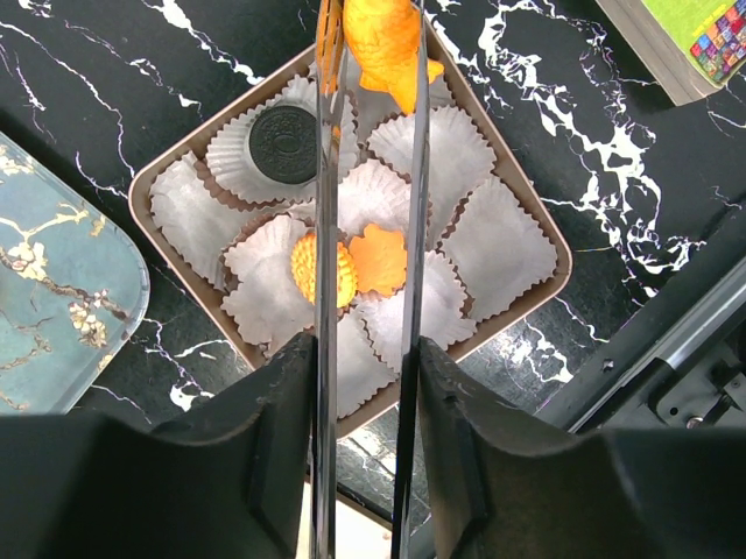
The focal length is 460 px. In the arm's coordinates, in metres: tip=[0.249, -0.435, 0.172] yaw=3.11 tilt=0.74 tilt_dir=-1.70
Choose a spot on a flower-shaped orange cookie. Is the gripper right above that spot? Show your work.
Flower-shaped orange cookie: at (379, 259)
Where the gripper would land: (353, 290)
Error right in the image ≈ 0.016 m
Error up in the image ≈ 0.018 m
Image right, in the arm's axes = (cos(yaw), sin(yaw)) = (cos(3.11), sin(3.11)) = (-1.000, 0.032)
Image up, in the arm's axes = (-sin(yaw), cos(yaw)) = (-0.032, -1.000)
Move = error right × image right + error up × image up = 0.016 × (-1.000, 0.032) + 0.018 × (-0.032, -1.000) = (-0.017, -0.017) m
Goal = tip + move = (0.249, -0.435) + (-0.017, -0.017) = (0.232, -0.452) m
Distance to move = √((-0.017)² + (-0.017)²) = 0.024 m
Lined up (within 0.02 m)? 0.024 ≥ 0.02, so no
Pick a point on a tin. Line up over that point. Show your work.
Tin: at (142, 192)
Where the gripper would land: (353, 290)
Error right in the image ≈ -0.117 m
Error up in the image ≈ 0.054 m
Image right, in the arm's axes = (cos(yaw), sin(yaw)) = (cos(3.11), sin(3.11)) = (-1.000, 0.032)
Image up, in the arm's axes = (-sin(yaw), cos(yaw)) = (-0.032, -1.000)
Move = error right × image right + error up × image up = -0.117 × (-1.000, 0.032) + 0.054 × (-0.032, -1.000) = (0.115, -0.058) m
Goal = tip + move = (0.249, -0.435) + (0.115, -0.058) = (0.364, -0.493) m
Distance to move = √(0.115² + (-0.058)²) = 0.129 m
Lined up already (within 0.02 m)? 0.129 ≥ 0.02, so no
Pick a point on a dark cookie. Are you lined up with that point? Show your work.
Dark cookie: at (280, 142)
Where the gripper would land: (353, 290)
Error right in the image ≈ -0.044 m
Error up in the image ≈ 0.086 m
Image right, in the arm's axes = (cos(yaw), sin(yaw)) = (cos(3.11), sin(3.11)) = (-1.000, 0.032)
Image up, in the arm's axes = (-sin(yaw), cos(yaw)) = (-0.032, -1.000)
Move = error right × image right + error up × image up = -0.044 × (-1.000, 0.032) + 0.086 × (-0.032, -1.000) = (0.041, -0.087) m
Goal = tip + move = (0.249, -0.435) + (0.041, -0.087) = (0.290, -0.522) m
Distance to move = √(0.041² + (-0.087)²) = 0.096 m
Lined up (within 0.02 m)? 0.096 ≥ 0.02, so no
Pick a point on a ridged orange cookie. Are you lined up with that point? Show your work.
Ridged orange cookie: at (303, 266)
Where the gripper would land: (353, 290)
Error right in the image ≈ -0.029 m
Error up in the image ≈ 0.013 m
Image right, in the arm's axes = (cos(yaw), sin(yaw)) = (cos(3.11), sin(3.11)) = (-1.000, 0.032)
Image up, in the arm's axes = (-sin(yaw), cos(yaw)) = (-0.032, -1.000)
Move = error right × image right + error up × image up = -0.029 × (-1.000, 0.032) + 0.013 × (-0.032, -1.000) = (0.029, -0.014) m
Goal = tip + move = (0.249, -0.435) + (0.029, -0.014) = (0.278, -0.449) m
Distance to move = √(0.029² + (-0.014)²) = 0.032 m
Lined up (within 0.02 m)? 0.032 ≥ 0.02, so no
